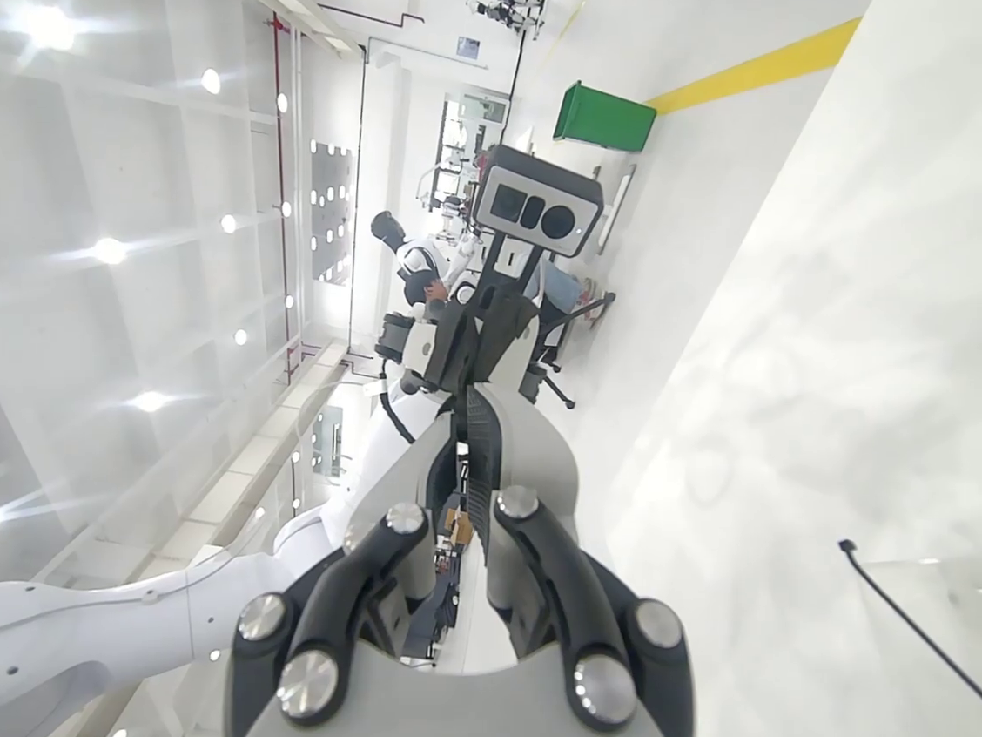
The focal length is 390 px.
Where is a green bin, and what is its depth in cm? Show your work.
Position in the image: (605, 120)
Opposite edges: (559, 108), (648, 134)
Size in pixels = sqrt((648 - 559)**2 + (134 - 108)**2) = 93 px
True size ~ 49.5 cm
Distance = focal length * true size / size in pixels = 390 * 49.5 / 93 = 207.6 cm
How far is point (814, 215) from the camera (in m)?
0.265
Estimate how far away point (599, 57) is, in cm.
320.1
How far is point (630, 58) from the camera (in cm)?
257.1
